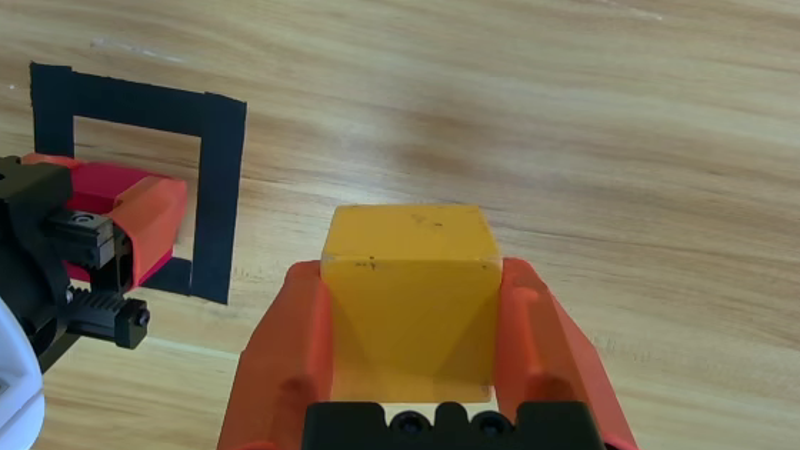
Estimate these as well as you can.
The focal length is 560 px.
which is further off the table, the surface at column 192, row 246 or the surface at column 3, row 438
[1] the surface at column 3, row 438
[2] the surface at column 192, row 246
[1] the surface at column 3, row 438
